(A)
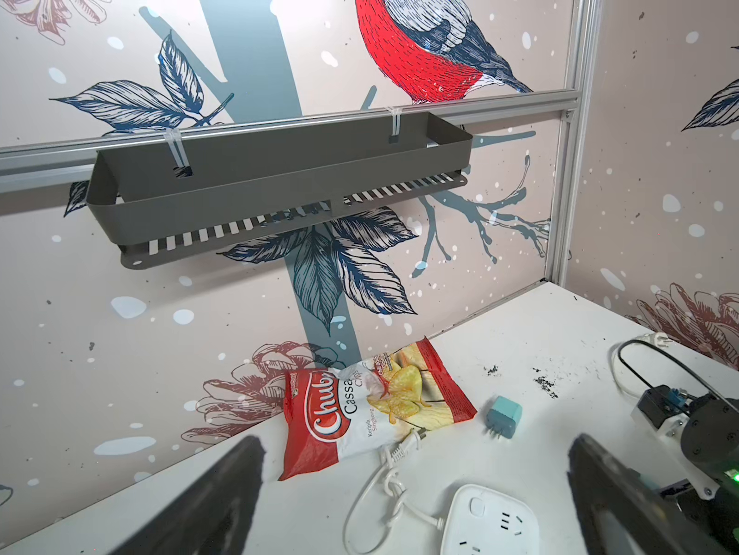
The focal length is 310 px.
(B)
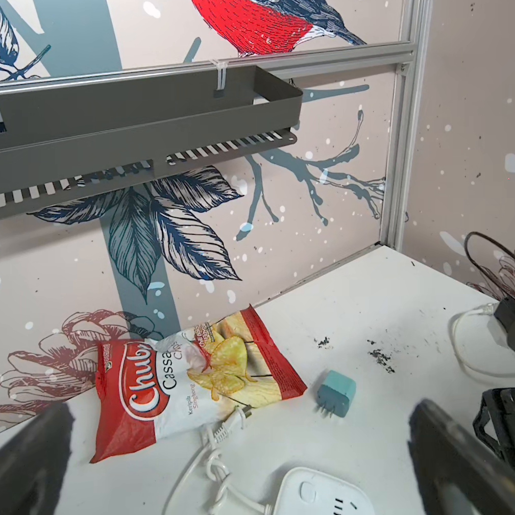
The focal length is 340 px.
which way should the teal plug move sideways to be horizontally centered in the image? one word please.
left
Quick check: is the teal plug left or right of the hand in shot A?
right
